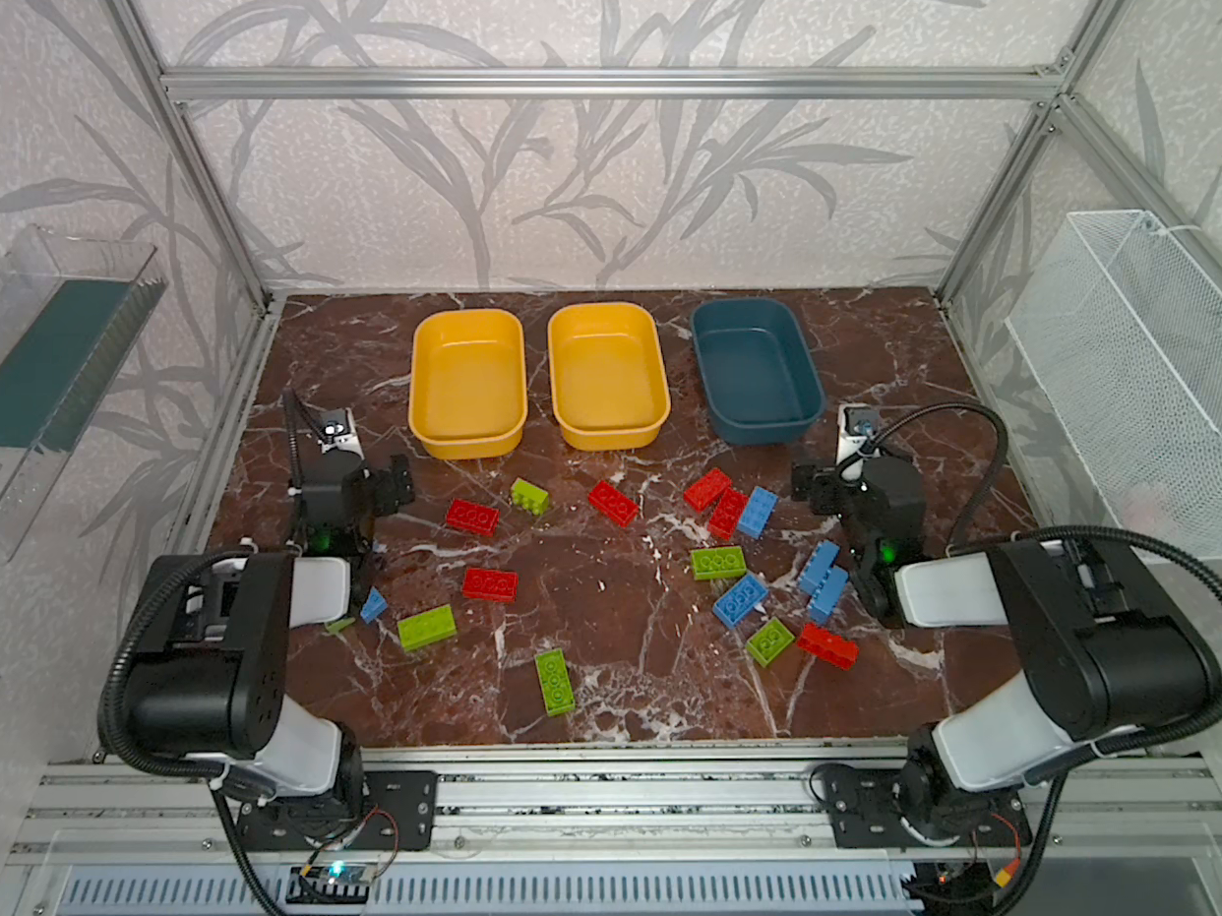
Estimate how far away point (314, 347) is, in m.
1.164
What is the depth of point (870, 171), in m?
1.101
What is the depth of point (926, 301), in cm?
123.0
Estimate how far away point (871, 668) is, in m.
0.849
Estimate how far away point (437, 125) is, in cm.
103.3
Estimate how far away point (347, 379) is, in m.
1.124
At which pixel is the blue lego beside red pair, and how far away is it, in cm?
(763, 502), 96.4 cm
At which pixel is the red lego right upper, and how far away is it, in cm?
(702, 492), 97.8 cm
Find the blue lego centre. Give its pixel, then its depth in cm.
(741, 598), 88.3 cm
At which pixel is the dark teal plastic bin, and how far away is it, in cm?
(758, 373), 114.6 cm
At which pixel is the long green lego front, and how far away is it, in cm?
(556, 680), 81.8 cm
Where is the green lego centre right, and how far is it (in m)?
(708, 565), 0.909 m
